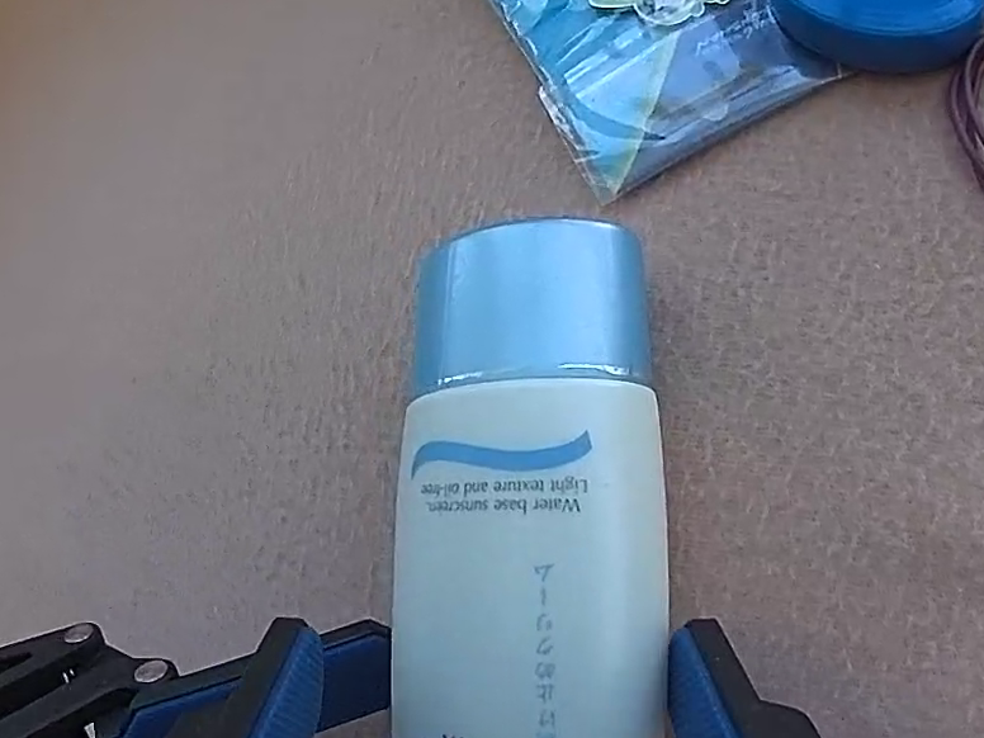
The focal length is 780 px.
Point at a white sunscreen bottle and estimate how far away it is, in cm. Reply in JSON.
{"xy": [533, 540], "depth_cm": 11.5}
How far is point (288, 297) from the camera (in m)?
0.194
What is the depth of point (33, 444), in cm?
24.7
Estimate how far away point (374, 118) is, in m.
0.196
